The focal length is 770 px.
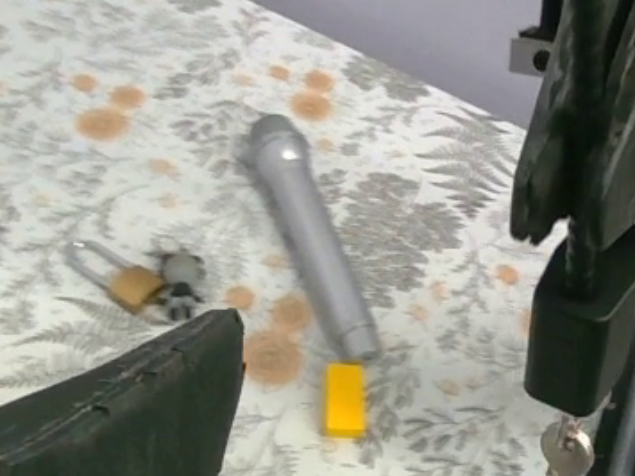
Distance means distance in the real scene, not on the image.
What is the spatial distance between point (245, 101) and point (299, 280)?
211mm

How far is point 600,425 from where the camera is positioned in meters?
0.551

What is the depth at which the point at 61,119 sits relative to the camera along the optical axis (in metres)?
0.689

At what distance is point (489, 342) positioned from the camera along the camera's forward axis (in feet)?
1.932

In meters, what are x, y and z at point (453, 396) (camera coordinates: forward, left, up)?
(0.554, -0.100, -0.115)

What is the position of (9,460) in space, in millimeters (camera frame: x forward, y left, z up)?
(84, 30, -22)

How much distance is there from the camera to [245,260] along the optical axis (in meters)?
0.614

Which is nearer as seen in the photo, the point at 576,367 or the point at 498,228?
the point at 576,367

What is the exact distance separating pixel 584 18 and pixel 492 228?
56.1cm

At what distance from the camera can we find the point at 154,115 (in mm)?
707

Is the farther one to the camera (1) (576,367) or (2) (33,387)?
(2) (33,387)

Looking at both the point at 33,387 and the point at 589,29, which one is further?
the point at 33,387

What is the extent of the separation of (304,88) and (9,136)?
256 mm

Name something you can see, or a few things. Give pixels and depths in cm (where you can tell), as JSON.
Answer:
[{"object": "yellow block", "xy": [344, 398], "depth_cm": 53.0}, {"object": "small brass lock", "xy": [135, 281], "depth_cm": 57.5}, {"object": "silver key", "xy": [567, 450]}, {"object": "silver cylinder", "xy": [304, 233], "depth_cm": 60.5}]

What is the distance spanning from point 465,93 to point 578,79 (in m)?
0.718

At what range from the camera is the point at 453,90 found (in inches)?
32.47

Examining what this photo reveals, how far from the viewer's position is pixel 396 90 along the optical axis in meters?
0.784

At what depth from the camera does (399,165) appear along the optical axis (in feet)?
2.331
